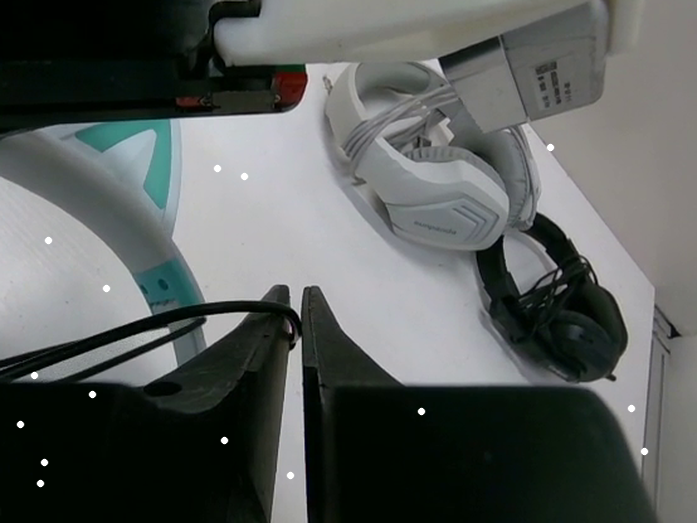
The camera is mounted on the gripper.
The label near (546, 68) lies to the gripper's right.
